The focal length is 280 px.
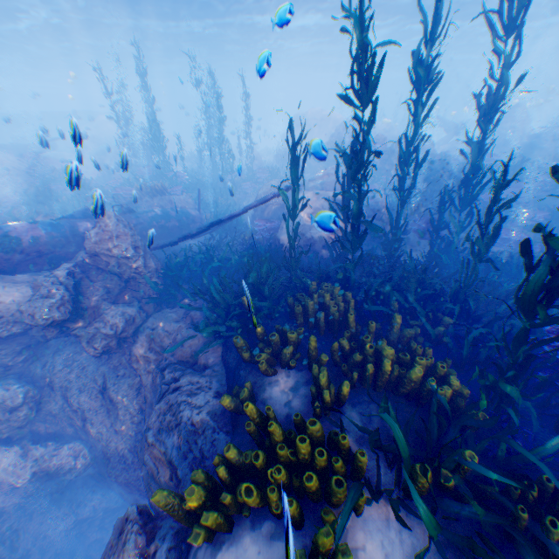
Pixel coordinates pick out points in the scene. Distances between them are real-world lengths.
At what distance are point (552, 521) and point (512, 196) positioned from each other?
14.4 metres

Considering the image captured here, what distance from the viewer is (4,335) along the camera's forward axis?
6.78m

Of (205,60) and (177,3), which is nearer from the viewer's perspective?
(177,3)

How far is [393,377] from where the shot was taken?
408 centimetres

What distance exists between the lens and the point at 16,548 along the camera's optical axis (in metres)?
8.39

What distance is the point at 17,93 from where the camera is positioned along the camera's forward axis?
68812mm

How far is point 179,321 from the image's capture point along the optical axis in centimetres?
681

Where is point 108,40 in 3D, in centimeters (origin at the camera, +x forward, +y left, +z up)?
(3030, 1851, 2589)

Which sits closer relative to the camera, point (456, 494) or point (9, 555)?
point (456, 494)

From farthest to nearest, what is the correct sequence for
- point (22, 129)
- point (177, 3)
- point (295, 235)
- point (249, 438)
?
point (22, 129) > point (177, 3) > point (295, 235) > point (249, 438)

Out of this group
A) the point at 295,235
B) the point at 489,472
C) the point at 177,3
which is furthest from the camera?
the point at 177,3

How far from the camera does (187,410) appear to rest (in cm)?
448

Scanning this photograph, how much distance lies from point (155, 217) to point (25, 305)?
5.83m

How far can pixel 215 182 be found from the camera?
2097 cm

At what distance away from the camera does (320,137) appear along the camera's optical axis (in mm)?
28453

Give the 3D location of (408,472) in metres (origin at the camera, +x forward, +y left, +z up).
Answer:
(2.81, -1.30, -1.94)

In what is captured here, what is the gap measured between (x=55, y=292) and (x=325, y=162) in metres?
19.0

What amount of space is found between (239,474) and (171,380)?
8.94 feet

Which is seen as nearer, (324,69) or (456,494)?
(456,494)

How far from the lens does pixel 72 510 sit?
9.54 m

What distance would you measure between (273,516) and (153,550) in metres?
1.49

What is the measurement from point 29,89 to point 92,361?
87155mm

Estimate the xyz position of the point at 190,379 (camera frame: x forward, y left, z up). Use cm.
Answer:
(520, 165, -186)
